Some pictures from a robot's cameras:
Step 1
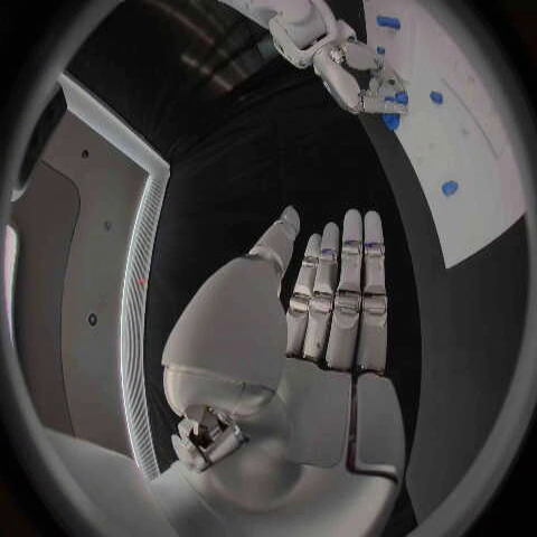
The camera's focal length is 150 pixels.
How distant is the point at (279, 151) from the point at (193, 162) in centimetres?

approximately 85.4 centimetres

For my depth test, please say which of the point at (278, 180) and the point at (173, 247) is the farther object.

the point at (173, 247)

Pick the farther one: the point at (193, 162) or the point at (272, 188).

the point at (193, 162)

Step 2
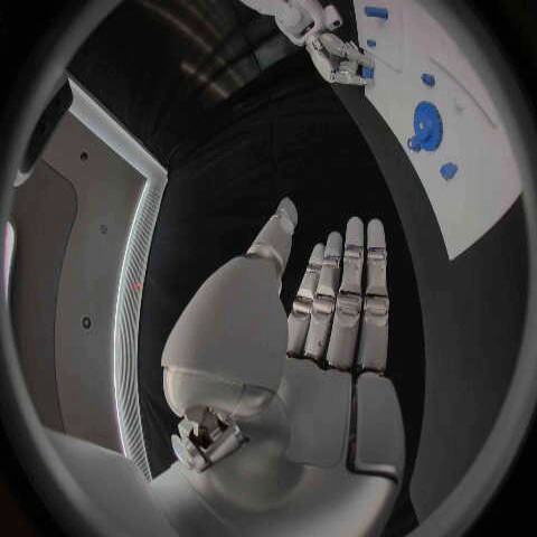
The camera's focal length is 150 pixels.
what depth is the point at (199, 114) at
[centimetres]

approximately 98.6 centimetres

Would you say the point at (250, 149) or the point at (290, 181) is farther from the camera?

the point at (250, 149)

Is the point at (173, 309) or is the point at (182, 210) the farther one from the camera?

the point at (182, 210)

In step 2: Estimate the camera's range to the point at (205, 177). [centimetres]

approximately 102.3 centimetres

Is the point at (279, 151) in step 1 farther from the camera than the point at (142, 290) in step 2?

nope

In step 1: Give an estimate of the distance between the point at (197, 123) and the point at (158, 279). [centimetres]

approximately 114.5 centimetres

